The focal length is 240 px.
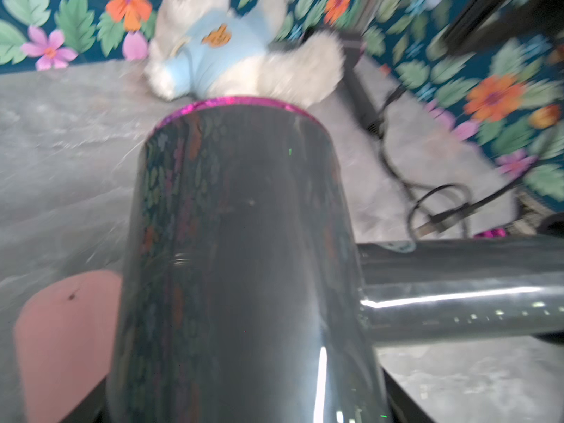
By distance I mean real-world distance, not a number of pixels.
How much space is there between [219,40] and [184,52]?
0.050 m

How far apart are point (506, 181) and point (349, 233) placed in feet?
2.160

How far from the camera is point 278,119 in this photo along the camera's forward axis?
2.91 inches

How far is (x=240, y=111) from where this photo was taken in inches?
2.81

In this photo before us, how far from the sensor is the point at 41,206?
21.4cm

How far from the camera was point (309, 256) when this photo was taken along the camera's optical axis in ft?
0.213

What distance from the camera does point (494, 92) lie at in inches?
22.11

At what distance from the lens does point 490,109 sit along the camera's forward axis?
57.3 centimetres

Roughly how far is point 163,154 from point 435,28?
738 mm

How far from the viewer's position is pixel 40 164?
234mm

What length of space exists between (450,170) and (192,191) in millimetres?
572

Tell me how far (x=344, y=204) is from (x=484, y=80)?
0.677 meters

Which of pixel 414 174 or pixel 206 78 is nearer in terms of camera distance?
pixel 206 78

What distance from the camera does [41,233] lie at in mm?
203

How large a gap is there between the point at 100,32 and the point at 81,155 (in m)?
0.212

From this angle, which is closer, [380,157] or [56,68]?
[56,68]

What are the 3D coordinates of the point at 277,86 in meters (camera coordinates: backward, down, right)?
(-0.311, -0.153, -0.008)

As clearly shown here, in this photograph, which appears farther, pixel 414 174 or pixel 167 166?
pixel 414 174

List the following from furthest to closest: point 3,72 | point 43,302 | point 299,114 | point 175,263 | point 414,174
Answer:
point 414,174 > point 3,72 > point 43,302 > point 299,114 > point 175,263

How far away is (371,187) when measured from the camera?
15.86 inches

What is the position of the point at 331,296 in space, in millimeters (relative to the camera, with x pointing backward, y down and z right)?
(-65, 21, 13)

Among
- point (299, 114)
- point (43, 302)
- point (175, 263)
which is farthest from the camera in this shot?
point (43, 302)

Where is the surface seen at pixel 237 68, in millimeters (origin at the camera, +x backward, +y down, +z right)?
(-316, -182, -63)
